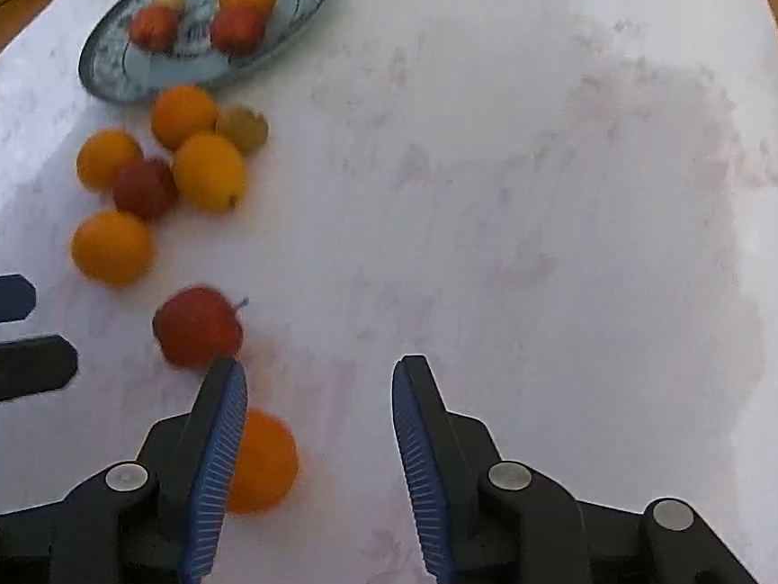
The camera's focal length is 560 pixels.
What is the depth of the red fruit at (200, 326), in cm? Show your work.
Actual size ≈ 3.0 cm
Edges: (160, 346), (235, 310)
Size in the image = sqrt((235 - 160)^2 + (346 - 310)^2) = 83 px
Depth = focal length * actual size / size in the image = 560 * 3.0 / 83 = 20.2 cm
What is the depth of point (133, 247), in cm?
22.7
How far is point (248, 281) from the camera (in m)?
0.227
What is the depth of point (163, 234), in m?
0.253
